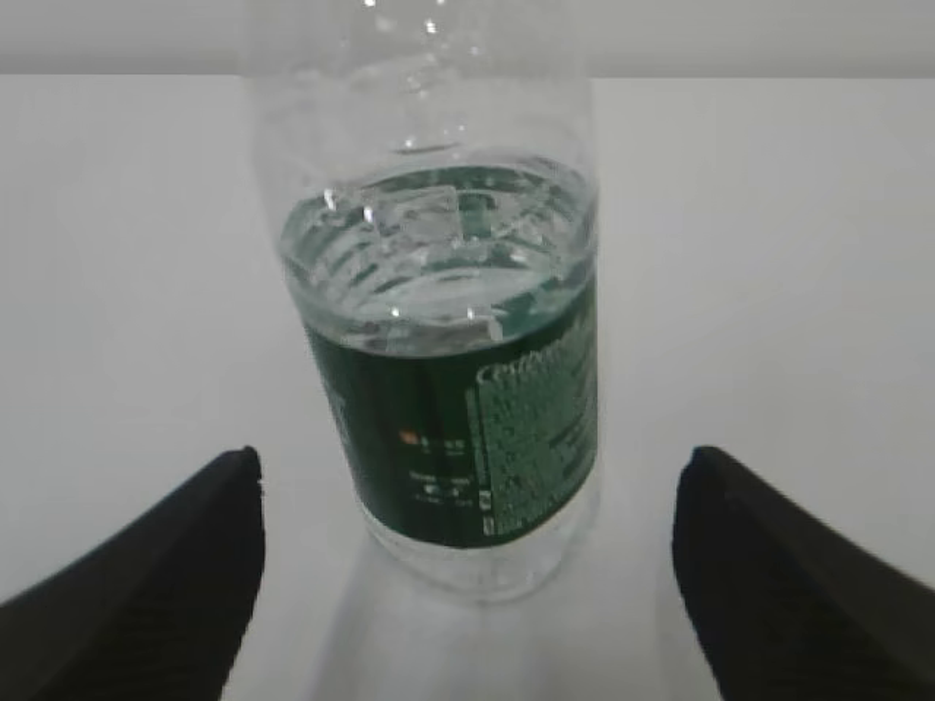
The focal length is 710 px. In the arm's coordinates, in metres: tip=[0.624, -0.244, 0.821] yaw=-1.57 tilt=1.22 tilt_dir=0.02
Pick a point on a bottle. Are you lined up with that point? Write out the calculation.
Bottle: at (424, 152)
Going straight down, the gripper lands at: (480, 632)
Error right in the picture: about -0.019 m
Error up in the picture: about 0.229 m
Picture right, in the arm's axes = (cos(yaw), sin(yaw)) = (cos(-1.57), sin(-1.57)) = (0.001, -1.000)
Picture up, in the arm's axes = (-sin(yaw), cos(yaw)) = (1.000, 0.001)
Move = error right * picture right + error up * picture up = -0.019 * (0.001, -1.000) + 0.229 * (1.000, 0.001) = (0.229, 0.019) m
Goal = tip + move = (0.624, -0.244) + (0.229, 0.019) = (0.853, -0.225) m
Length of the move = sqrt(0.229^2 + 0.019^2) = 0.230 m
Lined up (within 0.02 m)? 0.230 >= 0.02, so no
